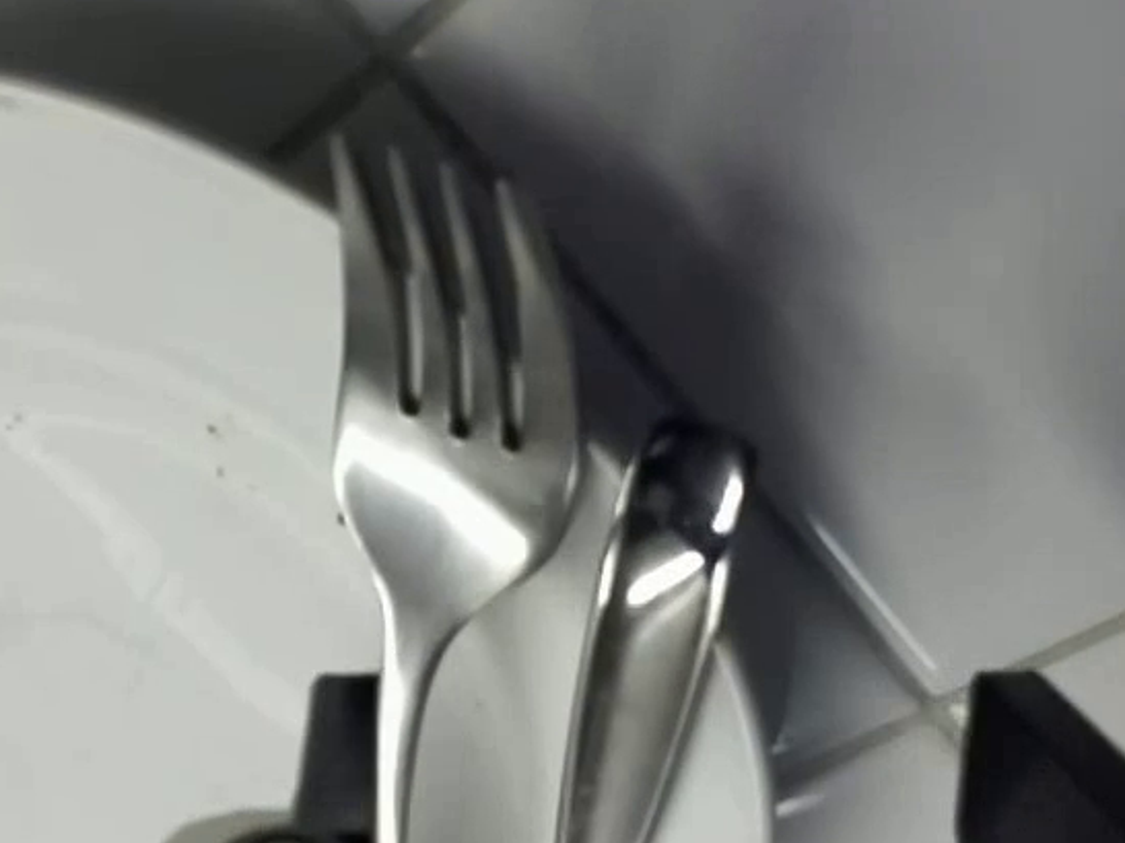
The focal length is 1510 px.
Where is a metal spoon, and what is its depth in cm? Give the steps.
Position in the image: (654, 619)
Edge pixels: (574, 709), (682, 734)
Span in the image = √((682 − 574)² + (734 − 709)²) = 111 px
Physical span ≈ 1.4 cm
Depth = focal length × physical span ÷ span in the image = 1510 × 1.4 ÷ 111 = 19.0 cm
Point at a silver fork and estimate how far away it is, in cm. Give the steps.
Position in the image: (452, 464)
Edge pixels: (347, 516), (569, 514)
Span in the image = √((569 − 347)² + (516 − 514)²) = 222 px
Physical span ≈ 2.4 cm
Depth = focal length × physical span ÷ span in the image = 1510 × 2.4 ÷ 222 = 16.3 cm
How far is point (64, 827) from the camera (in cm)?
24.5
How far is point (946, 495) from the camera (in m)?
0.19
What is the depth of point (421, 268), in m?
0.15
